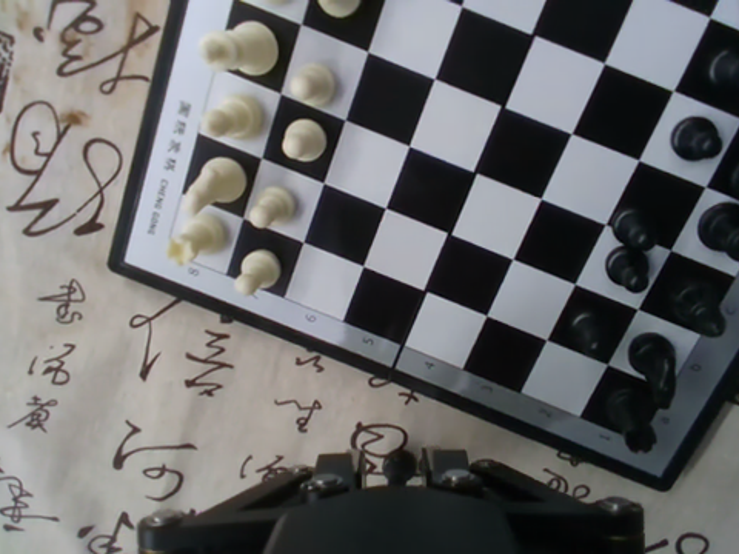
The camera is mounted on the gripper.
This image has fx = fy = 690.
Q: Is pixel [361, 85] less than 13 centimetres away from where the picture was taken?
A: No
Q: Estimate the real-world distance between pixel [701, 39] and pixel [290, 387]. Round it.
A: 0.19 metres
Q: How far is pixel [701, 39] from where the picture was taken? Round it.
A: 0.20 metres
